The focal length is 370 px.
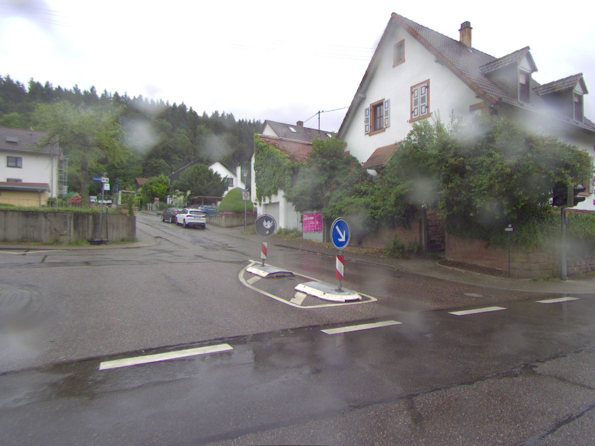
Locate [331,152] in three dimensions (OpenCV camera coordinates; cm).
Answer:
(187, -375, 2046)

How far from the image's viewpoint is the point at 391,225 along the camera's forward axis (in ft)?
53.3

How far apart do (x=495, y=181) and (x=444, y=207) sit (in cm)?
164

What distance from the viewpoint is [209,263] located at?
1126 centimetres

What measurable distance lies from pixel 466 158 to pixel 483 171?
691 mm

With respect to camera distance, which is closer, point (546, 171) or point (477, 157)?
point (546, 171)

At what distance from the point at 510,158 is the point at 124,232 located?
17030mm

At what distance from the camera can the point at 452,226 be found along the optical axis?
45.3 ft

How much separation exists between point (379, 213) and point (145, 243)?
11098 millimetres

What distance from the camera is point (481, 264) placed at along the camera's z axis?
12.9m

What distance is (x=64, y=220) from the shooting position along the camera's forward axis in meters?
15.0

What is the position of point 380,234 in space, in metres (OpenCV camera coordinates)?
(3.84, 0.50, 16.92)

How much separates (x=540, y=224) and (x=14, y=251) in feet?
56.4

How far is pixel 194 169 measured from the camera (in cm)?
5050

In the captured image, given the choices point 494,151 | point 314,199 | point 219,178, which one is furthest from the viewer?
point 219,178

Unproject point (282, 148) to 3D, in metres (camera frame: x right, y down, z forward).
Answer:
(-1.09, -5.20, 26.48)

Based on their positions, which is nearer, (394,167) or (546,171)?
(546,171)

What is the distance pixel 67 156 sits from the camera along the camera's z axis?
21.4m

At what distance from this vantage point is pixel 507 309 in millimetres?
12103

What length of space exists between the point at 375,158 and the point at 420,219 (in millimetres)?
4306

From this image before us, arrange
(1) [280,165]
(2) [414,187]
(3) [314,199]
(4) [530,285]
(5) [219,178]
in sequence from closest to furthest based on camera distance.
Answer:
(4) [530,285] → (2) [414,187] → (3) [314,199] → (1) [280,165] → (5) [219,178]

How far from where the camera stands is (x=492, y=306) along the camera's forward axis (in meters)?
12.5

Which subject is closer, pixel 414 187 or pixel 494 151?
pixel 494 151
